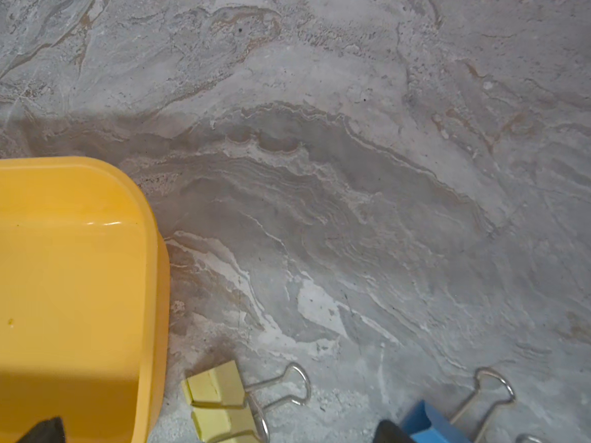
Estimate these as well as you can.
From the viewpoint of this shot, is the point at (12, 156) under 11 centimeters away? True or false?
False
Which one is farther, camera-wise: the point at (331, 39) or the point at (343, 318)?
point at (331, 39)
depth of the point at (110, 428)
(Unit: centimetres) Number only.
18.5
